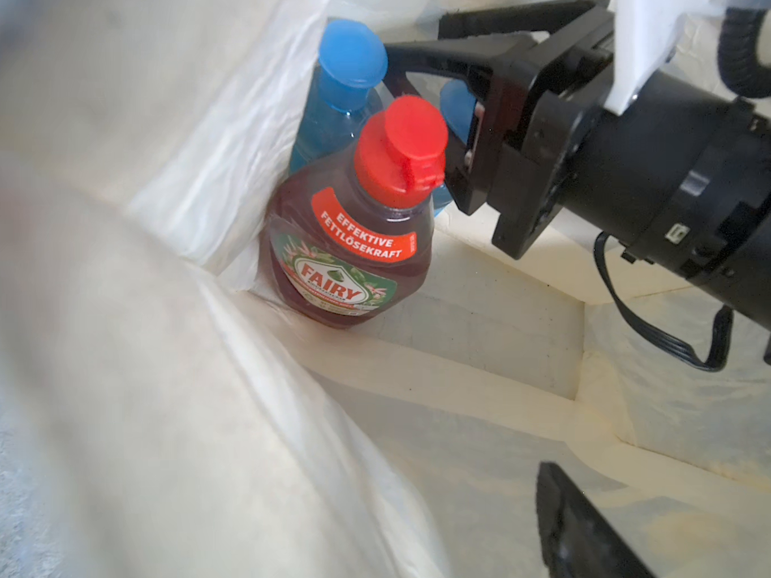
[INFO] lateral correction for the blue bottle at (341, 101): Left.
[INFO] fingertip offset to the dark red-capped dish soap bottle at (349, 223): 0.03 meters to the left; 0.03 meters up; 0.07 meters forward.
[INFO] jaw tip to the red cap at (402, 141) distance: 0.09 meters.
